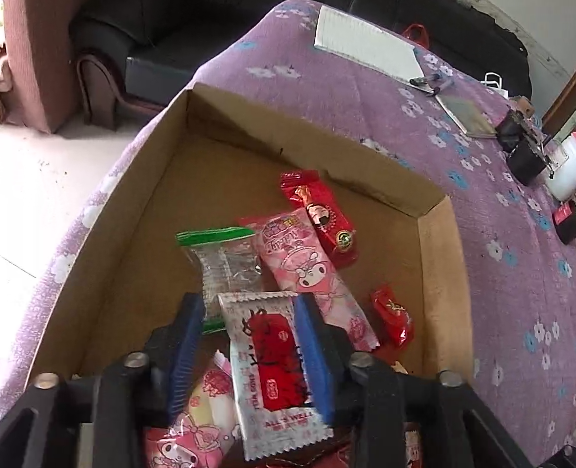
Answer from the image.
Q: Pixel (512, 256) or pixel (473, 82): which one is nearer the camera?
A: pixel (512, 256)
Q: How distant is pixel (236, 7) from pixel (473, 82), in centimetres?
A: 105.5 cm
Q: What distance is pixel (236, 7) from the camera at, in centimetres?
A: 106.0 cm
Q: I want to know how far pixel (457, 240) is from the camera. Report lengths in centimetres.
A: 19.4 cm
